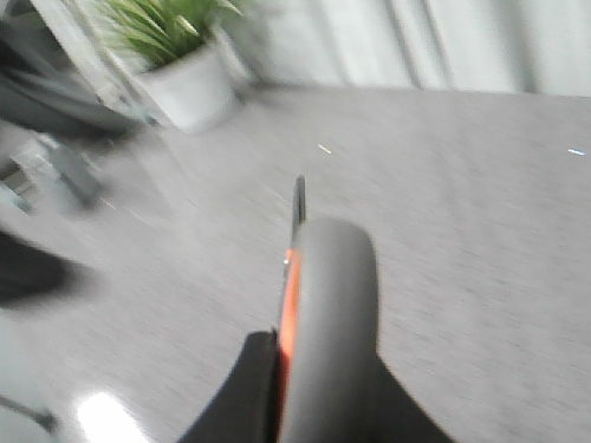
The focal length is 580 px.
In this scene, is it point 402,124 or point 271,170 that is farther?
point 271,170

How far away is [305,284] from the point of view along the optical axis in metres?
0.077

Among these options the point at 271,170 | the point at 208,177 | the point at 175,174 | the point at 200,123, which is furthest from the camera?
the point at 200,123

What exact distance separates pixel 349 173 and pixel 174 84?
49.8 cm

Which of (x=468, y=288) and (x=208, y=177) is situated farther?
(x=208, y=177)

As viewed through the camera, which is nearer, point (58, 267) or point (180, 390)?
point (58, 267)

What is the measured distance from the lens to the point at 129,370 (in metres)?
0.625

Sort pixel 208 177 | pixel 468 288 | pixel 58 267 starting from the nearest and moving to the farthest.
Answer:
pixel 58 267, pixel 468 288, pixel 208 177

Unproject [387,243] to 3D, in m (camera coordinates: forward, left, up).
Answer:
(0.599, -0.095, -0.023)

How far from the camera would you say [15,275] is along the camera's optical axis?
215 millimetres

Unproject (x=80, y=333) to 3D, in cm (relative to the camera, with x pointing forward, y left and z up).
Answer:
(72.9, 26.6, -13.9)

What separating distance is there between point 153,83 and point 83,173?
0.216m

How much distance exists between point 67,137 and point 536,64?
0.645 metres

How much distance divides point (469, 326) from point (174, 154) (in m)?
0.790

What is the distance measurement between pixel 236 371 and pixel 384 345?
41.1cm

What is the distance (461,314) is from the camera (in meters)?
0.480

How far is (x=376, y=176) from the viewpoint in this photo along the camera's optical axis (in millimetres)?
715

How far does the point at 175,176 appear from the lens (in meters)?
1.029

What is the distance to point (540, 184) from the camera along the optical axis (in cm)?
56.3

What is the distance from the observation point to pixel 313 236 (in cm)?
8.2

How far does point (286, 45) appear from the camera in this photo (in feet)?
3.474

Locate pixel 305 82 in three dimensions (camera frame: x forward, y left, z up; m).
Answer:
(1.094, -0.019, 0.265)

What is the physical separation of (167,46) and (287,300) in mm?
1092
